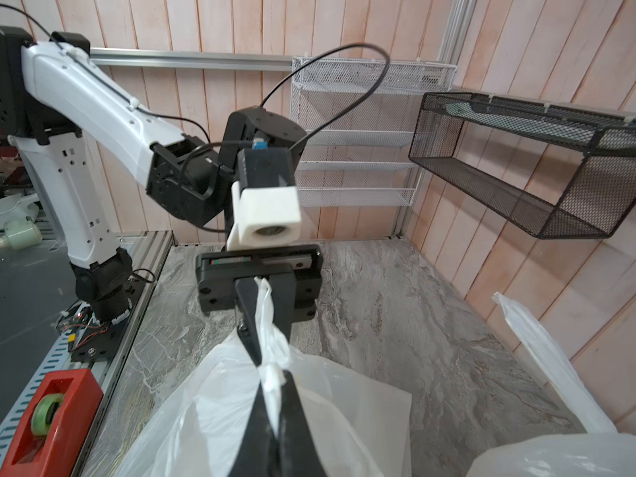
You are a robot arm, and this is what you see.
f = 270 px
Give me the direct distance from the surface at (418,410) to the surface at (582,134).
39.5 centimeters
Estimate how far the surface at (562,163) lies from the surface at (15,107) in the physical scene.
79.1 centimeters
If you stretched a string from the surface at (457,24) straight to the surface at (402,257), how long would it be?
52.9 centimeters
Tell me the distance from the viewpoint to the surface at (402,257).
78.7 centimeters
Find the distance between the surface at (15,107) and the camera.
25.7 centimeters
